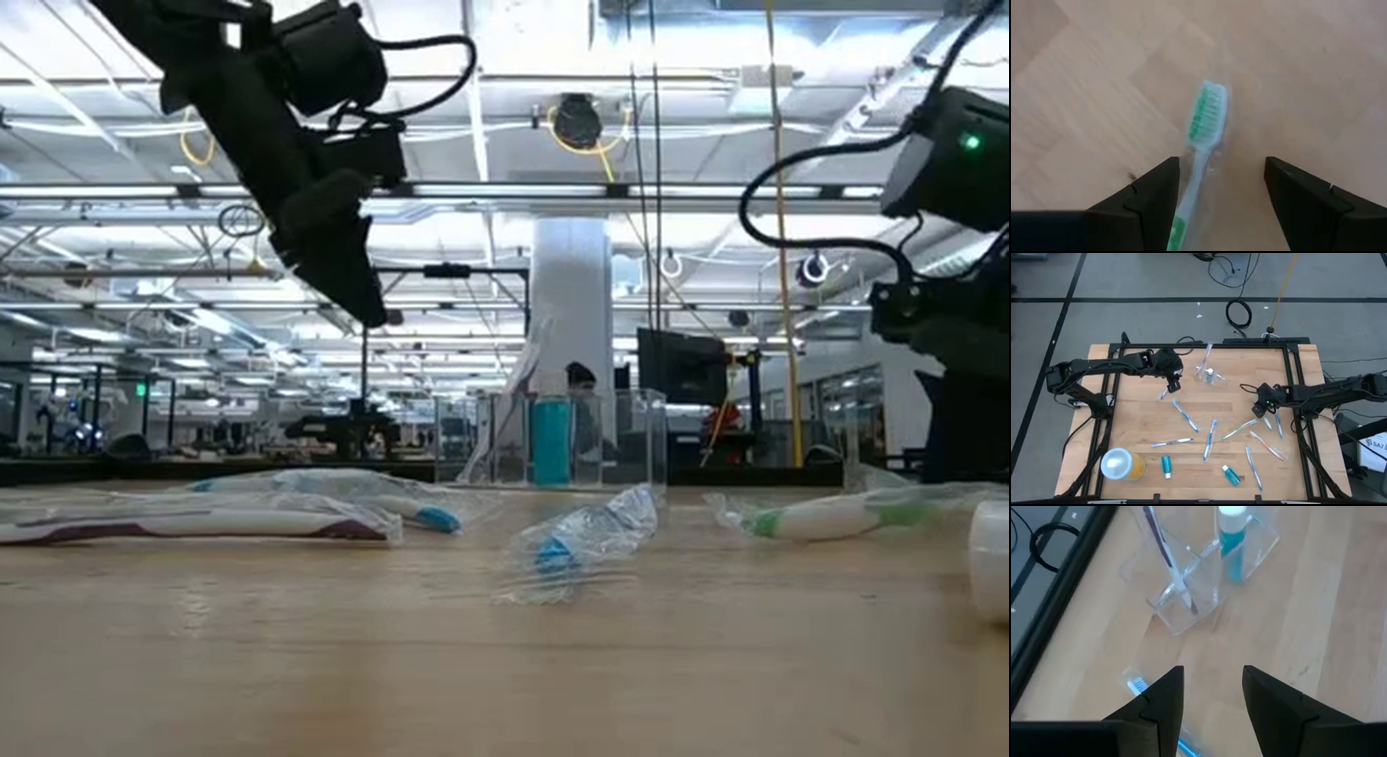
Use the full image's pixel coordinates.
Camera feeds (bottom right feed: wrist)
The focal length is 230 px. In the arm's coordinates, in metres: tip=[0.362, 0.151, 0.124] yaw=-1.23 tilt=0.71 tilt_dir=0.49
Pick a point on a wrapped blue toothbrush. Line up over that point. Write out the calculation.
Wrapped blue toothbrush: pixel (1135, 686)
Going straight down, the gripper lands at: (1217, 695)
Gap right in the image ≈ -0.083 m
Gap up in the image ≈ 0.009 m
Image right, in the arm's axes = (cos(yaw), sin(yaw)) = (cos(-1.23), sin(-1.23)) = (0.334, -0.942)
Image up, in the arm's axes = (-sin(yaw), cos(yaw)) = (0.942, 0.334)
Move = gap right * image right + gap up * image up = -0.083 * (0.334, -0.942) + 0.009 * (0.942, 0.334) = (-0.019, 0.081) m
Target = tip + move = (0.362, 0.151) + (-0.019, 0.081) = (0.343, 0.232) m
Distance to move = sqrt((-0.019)^2 + 0.081^2) = 0.083 m
Already lined up (within 0.02 m)? 0.083 >= 0.02, so no
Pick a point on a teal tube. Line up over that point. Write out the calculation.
Teal tube: pixel (1231, 543)
Going straight down, the gripper lands at: (1217, 695)
Gap right in the image ≈ 0.019 m
Gap up in the image ≈ 0.120 m
Image right, in the arm's axes = (cos(yaw), sin(yaw)) = (cos(-1.23), sin(-1.23)) = (0.334, -0.942)
Image up, in the arm's axes = (-sin(yaw), cos(yaw)) = (0.942, 0.334)
Move = gap right * image right + gap up * image up = 0.019 * (0.334, -0.942) + 0.120 * (0.942, 0.334) = (0.119, 0.022) m
Target = tip + move = (0.362, 0.151) + (0.119, 0.022) = (0.481, 0.173) m
Distance to move = sqrt(0.119^2 + 0.022^2) = 0.121 m
Already lined up (within 0.02 m)? 0.121 >= 0.02, so no
